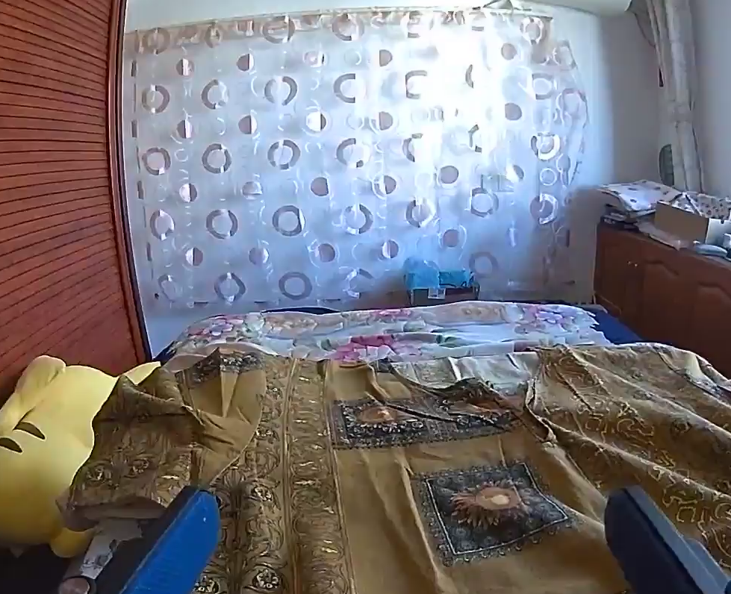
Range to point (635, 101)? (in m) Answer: 2.04 metres
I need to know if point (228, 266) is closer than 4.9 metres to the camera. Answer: yes
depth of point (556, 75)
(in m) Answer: 1.99 metres
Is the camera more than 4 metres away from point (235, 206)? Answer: no
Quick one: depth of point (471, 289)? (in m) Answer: 2.05 metres
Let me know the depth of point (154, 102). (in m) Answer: 1.94 metres
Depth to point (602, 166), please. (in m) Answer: 2.12 metres
